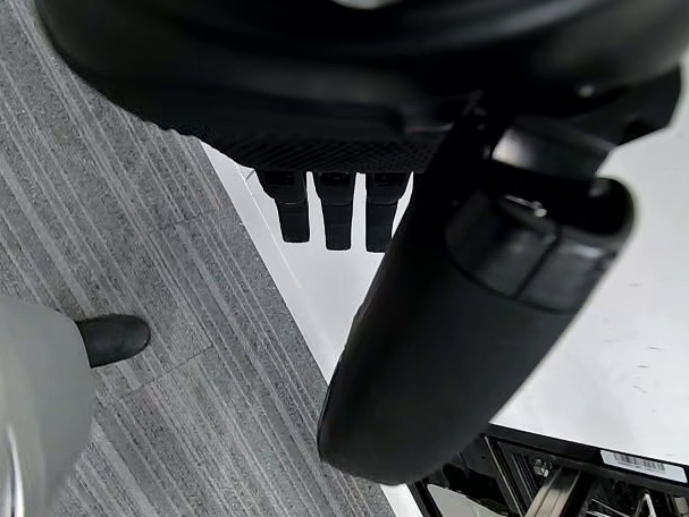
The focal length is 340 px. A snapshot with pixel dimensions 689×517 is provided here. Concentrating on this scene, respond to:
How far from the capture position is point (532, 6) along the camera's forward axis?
0.04 meters

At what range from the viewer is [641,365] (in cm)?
23.2

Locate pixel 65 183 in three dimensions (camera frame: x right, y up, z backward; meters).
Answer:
(-0.415, 0.112, -0.527)

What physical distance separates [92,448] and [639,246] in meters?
0.67

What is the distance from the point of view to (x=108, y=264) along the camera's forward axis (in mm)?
537

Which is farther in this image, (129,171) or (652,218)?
(129,171)

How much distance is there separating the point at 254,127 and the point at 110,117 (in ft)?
2.17

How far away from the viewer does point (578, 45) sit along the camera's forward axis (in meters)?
0.04

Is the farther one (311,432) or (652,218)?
(311,432)

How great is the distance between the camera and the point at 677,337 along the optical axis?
0.21m

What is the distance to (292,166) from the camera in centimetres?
8.4

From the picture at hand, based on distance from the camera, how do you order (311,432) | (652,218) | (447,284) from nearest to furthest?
(447,284) < (652,218) < (311,432)

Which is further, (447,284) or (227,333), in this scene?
(227,333)

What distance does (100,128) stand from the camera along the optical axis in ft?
1.85

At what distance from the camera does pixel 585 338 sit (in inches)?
10.02

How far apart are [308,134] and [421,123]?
0.02 meters

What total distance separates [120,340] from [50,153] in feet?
0.97

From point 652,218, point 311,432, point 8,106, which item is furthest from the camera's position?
point 311,432

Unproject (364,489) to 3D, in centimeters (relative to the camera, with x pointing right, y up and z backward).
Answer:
(4.3, -47.7, -68.9)

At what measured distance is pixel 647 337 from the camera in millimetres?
221

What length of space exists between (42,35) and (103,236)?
325mm

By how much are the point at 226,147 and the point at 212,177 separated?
0.62m

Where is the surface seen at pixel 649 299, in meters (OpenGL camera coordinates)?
(0.198, -0.027, -0.212)
